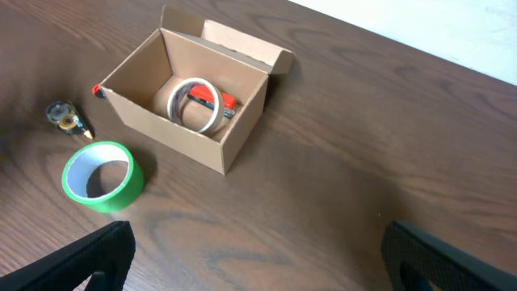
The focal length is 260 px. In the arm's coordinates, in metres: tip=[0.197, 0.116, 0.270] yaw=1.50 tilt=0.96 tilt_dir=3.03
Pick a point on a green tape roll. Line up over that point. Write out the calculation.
Green tape roll: pixel (99, 153)
Spot straight below the gripper: (243, 281)
Offset right in the picture ≈ -0.212 m
Offset up in the picture ≈ 0.158 m
Picture right, in the arm's axes = (cos(yaw), sin(yaw)) = (cos(1.50), sin(1.50)) = (0.071, 0.997)
Picture up, in the arm's axes = (-sin(yaw), cos(yaw)) = (-0.997, 0.071)
Move = offset right × picture right + offset up × picture up = -0.212 × (0.071, 0.997) + 0.158 × (-0.997, 0.071) = (-0.173, -0.200) m
Target = tip + move = (0.197, 0.116) + (-0.173, -0.200) = (0.024, -0.084) m
Length of the move = √((-0.173)² + (-0.200)²) = 0.264 m
Lined up already (within 0.02 m)? 0.264 ≥ 0.02, so no
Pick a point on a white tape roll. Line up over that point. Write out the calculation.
White tape roll: pixel (183, 87)
Spot straight below the gripper: (243, 281)
Offset right in the picture ≈ -0.104 m
Offset up in the picture ≈ 0.269 m
Picture right, in the arm's axes = (cos(yaw), sin(yaw)) = (cos(1.50), sin(1.50)) = (0.071, 0.997)
Picture up, in the arm's axes = (-sin(yaw), cos(yaw)) = (-0.997, 0.071)
Move = offset right × picture right + offset up × picture up = -0.104 × (0.071, 0.997) + 0.269 × (-0.997, 0.071) = (-0.276, -0.085) m
Target = tip + move = (0.197, 0.116) + (-0.276, -0.085) = (-0.079, 0.031) m
Length of the move = √((-0.276)² + (-0.085)²) = 0.289 m
Lined up already (within 0.02 m)? 0.289 ≥ 0.02, so no
